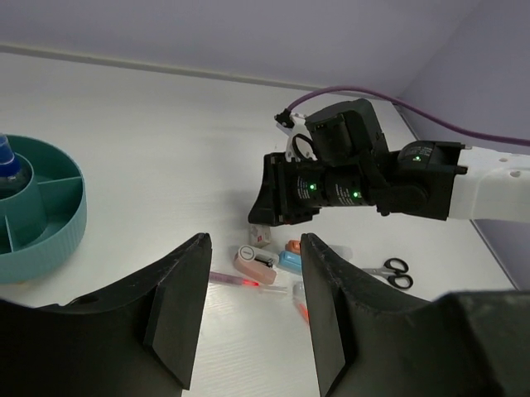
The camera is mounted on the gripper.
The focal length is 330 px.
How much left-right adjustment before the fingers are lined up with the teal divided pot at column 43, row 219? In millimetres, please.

left by 247mm

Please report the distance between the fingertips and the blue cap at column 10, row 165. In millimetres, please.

280mm

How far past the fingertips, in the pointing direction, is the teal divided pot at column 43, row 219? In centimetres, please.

13cm

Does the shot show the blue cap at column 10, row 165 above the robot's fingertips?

yes

